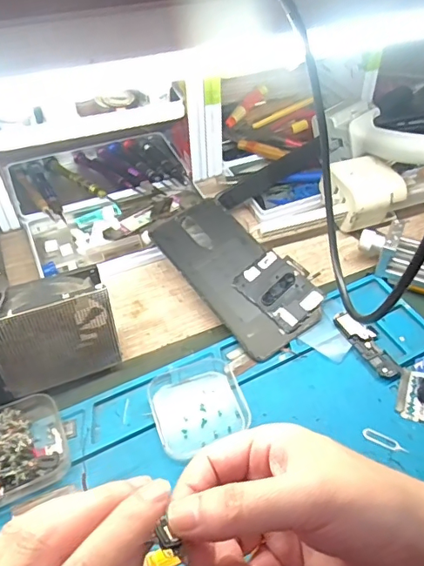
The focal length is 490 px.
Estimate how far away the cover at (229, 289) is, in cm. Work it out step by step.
Edges: (188, 209), (296, 337)
True size ≈ 14.7 cm
Apparent size = sqrt((296 - 188)^2 + (337 - 209)^2) = 167 px
Depth = focal length * true size / apparent size = 490 * 14.7 / 167 = 43.1 cm
